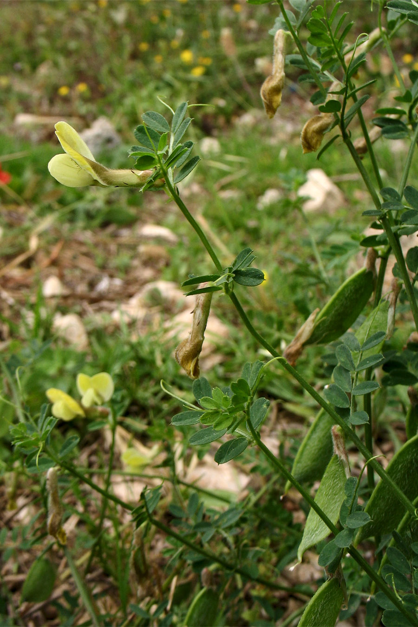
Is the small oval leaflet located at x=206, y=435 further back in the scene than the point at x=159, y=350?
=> No.
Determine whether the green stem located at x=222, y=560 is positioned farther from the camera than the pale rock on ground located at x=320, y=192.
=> No.
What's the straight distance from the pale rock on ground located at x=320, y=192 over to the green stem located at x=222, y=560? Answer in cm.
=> 37.4 centimetres.
